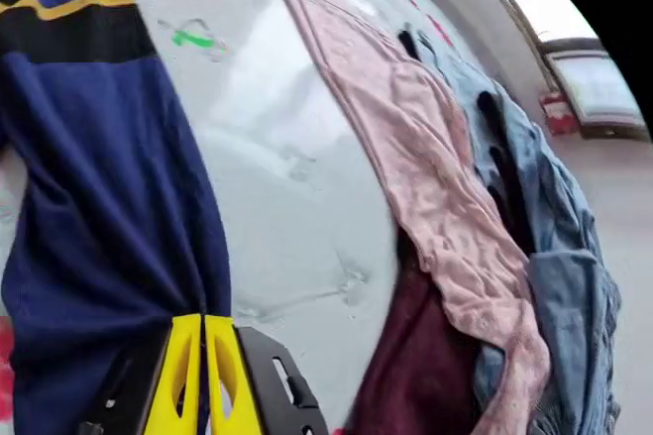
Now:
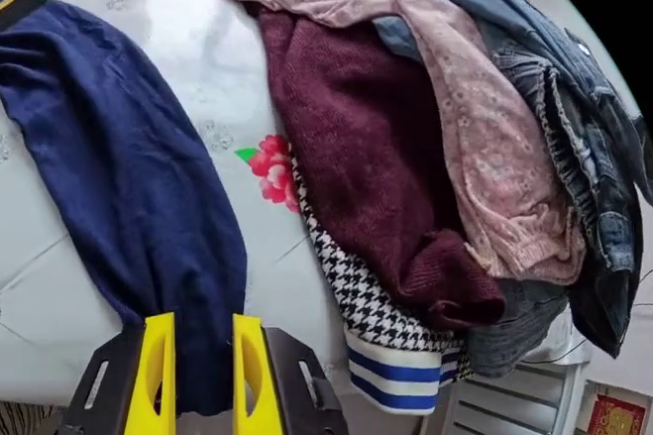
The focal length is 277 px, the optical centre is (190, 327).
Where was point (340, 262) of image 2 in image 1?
out of view
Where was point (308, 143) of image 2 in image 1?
out of view
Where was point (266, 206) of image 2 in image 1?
out of view
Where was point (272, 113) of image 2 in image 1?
[353, 407]
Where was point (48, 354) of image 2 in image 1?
out of view
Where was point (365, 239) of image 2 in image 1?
out of view
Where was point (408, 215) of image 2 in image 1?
out of view
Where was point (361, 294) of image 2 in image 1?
out of view
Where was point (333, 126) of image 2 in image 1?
out of view
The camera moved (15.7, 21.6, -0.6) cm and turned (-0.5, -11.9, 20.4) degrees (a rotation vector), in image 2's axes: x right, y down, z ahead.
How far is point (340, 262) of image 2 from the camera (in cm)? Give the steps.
Match in image 1: out of view, so can't triangulate
Depth by eye ≈ 20.8 cm
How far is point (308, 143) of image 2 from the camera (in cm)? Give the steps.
Match in image 1: out of view, so can't triangulate
Depth by eye ≈ 19.7 cm
